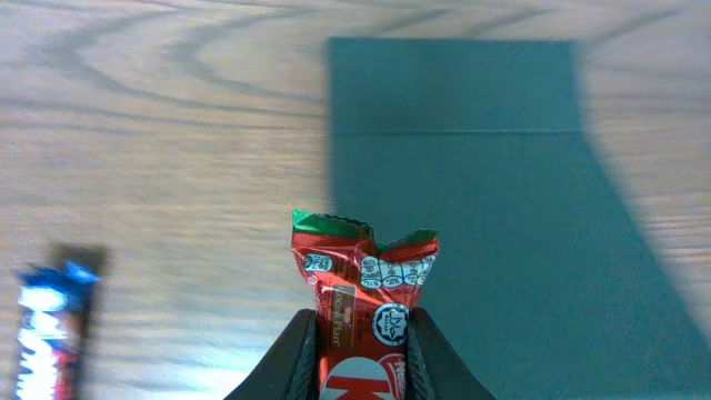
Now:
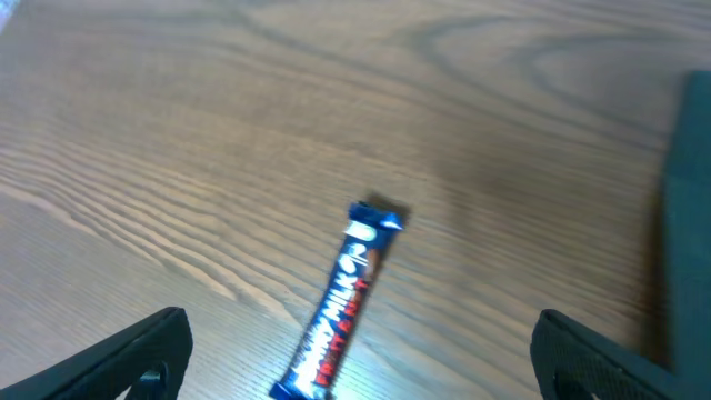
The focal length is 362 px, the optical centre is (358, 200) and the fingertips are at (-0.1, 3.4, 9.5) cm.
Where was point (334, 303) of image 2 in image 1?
[31, 394]
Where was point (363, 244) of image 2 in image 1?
[51, 315]
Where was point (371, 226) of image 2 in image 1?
[57, 287]
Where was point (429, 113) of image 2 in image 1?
[96, 137]
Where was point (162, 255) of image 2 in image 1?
out of view
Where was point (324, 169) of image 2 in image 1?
out of view
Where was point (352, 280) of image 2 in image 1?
[52, 361]
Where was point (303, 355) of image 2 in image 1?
out of view
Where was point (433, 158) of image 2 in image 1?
[115, 184]
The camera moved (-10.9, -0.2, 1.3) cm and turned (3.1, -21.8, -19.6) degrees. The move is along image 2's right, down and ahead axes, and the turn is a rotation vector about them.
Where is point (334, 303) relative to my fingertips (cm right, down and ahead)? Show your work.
Match in image 1: (31, 394)
Lens distortion: small
Without the rotation = (31, 394) rotated by (-3.1, 21.8, 19.6) degrees = (183, 295)
Parallax in x = 183 − 334 = -151 px
Pixels from centre = 183 − 358 = -175 px
Depth = (focal length × move right − pixels from centre × move ahead) / parallax = (362 × (-10.9) − (-175) × 1.3) / (-151) = (-3945.8 − (-227.5)) / (-151) = -3718.3 / (-151) = 24.6 cm
Right of the camera = (x − centre x) × depth / focal length = (334 − 358) × 24.6 / 362 = -1.6 cm
Down from the camera = (y − centre y) × depth / focal length = (303 − 200) × 24.6 / 362 = 7.0 cm
Offset = (right, down, depth) − fingertips = (-1.6, 7.0, 24.6) − (-0.1, 3.4, 9.5) = (-1.5, 3.6, 15.1) cm
Is that point where the fingertips would close? no
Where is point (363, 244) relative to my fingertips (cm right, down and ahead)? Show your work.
Match in image 1: (51, 315)
Lens distortion: small
Without the rotation = (51, 315) rotated by (-3.1, 21.8, 19.6) degrees = (215, 242)
Parallax in x = 215 − 363 = -148 px
Pixels from centre = 215 − 358 = -143 px
Depth = (focal length × move right − pixels from centre × move ahead) / parallax = (362 × (-10.9) − (-143) × 1.3) / (-148) = (-3945.8 − (-185.9)) / (-148) = -3759.9 / (-148) = 25.4 cm
Right of the camera = (x − centre x) × depth / focal length = (363 − 358) × 25.4 / 362 = 0.4 cm
Down from the camera = (y − centre y) × depth / focal length = (244 − 200) × 25.4 / 362 = 3.1 cm
Offset = (right, down, depth) − fingertips = (0.4, 3.1, 25.4) − (-0.1, 3.4, 9.5) = (0.5, -0.3, 15.9) cm
Is that point where the fingertips would close? no
